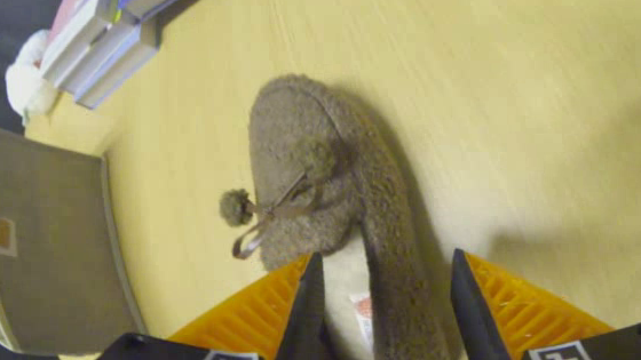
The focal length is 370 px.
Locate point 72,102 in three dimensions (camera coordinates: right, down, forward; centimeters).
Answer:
(-43.3, -12.6, 53.2)

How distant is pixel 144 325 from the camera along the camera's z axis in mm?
358

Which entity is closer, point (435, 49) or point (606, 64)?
point (606, 64)

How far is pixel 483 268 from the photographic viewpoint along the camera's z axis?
12.9 centimetres

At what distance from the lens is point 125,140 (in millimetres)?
409

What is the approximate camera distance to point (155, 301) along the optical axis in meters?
0.352

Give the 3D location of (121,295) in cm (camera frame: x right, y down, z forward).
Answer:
(-22.2, 15.3, 35.7)

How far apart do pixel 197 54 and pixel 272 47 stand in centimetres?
10.6

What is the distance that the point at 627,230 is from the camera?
163 mm

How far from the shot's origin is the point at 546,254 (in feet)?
0.613

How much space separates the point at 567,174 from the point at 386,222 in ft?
0.372

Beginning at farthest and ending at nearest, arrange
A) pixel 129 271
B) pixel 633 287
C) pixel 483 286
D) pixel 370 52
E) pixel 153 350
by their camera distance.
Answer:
pixel 129 271, pixel 370 52, pixel 633 287, pixel 483 286, pixel 153 350

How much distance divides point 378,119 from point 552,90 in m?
0.119

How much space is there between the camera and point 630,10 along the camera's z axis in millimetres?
165

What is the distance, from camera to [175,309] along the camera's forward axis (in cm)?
33.5

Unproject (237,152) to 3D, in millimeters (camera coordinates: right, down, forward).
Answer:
(-71, -25, 313)

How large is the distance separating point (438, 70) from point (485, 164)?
0.267 ft

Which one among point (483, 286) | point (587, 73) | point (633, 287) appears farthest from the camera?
point (587, 73)

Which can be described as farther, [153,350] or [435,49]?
[435,49]

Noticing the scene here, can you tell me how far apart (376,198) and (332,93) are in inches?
2.96

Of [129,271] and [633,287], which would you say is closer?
[633,287]

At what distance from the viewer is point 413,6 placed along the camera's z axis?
0.817 feet

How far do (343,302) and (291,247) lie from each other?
47 mm
